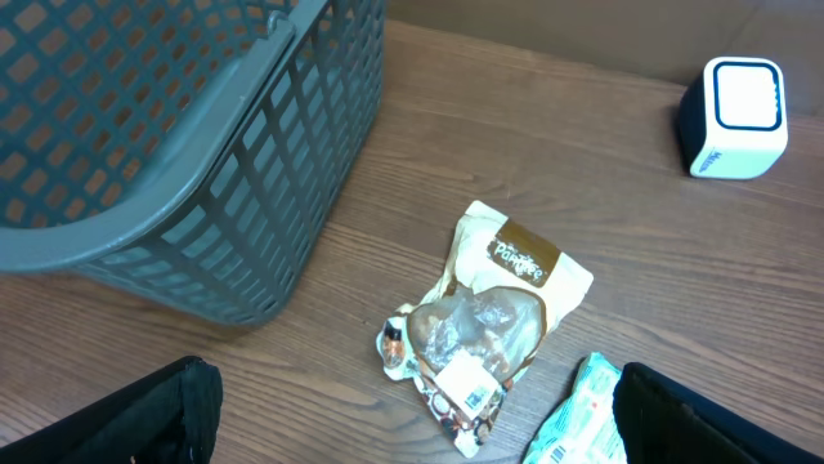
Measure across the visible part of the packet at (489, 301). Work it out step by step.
True span ≈ 20.8 cm
Opposite edges: (423, 399), (535, 235)
Span in pixels = √((535 - 423)² + (399 - 235)²) = 199 px
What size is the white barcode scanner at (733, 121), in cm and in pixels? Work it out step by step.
True span ≈ 14.1 cm
Opposite edges: (733, 57), (733, 178)
Span in pixels = 178 - 57 = 121 px
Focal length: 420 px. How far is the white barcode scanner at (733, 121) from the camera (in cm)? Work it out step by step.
Depth = focal length × true span / span in pixels = 420 × 14.1 / 121 = 48.9 cm
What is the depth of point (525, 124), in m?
0.560
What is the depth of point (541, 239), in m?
0.464
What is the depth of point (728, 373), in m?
0.408
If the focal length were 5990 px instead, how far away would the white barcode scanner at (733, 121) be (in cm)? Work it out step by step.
Depth = focal length × true span / span in pixels = 5990 × 14.1 / 121 = 698.0 cm
